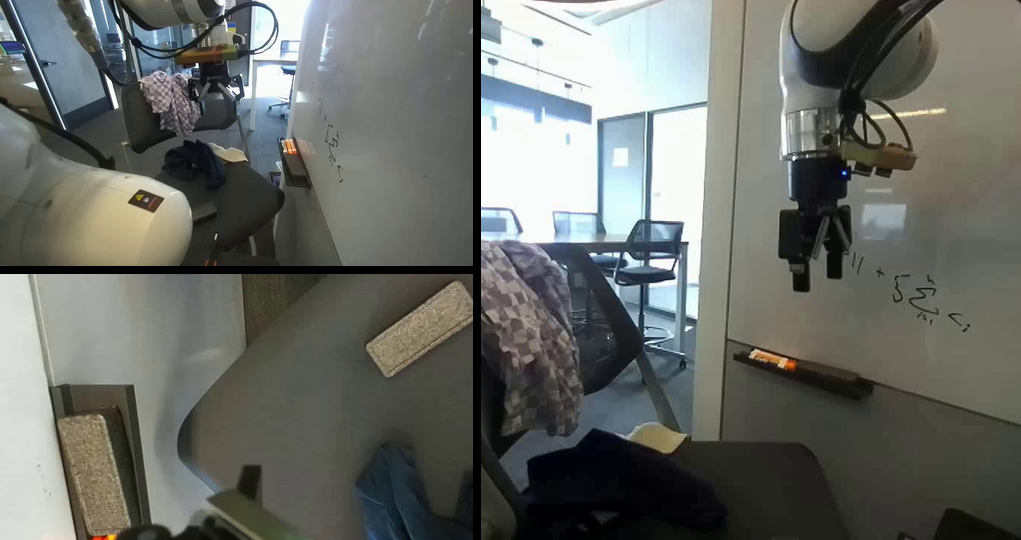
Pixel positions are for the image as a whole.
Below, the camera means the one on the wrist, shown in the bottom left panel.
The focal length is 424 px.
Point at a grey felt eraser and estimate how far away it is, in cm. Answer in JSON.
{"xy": [423, 328], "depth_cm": 50.7}
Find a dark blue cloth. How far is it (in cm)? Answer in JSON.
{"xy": [404, 511], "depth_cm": 54.7}
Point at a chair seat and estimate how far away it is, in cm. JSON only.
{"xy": [294, 402], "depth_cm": 55.6}
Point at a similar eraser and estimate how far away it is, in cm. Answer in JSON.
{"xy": [93, 473], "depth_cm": 44.8}
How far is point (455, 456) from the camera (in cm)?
55.2
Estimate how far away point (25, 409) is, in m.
0.418
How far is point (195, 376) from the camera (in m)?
0.895
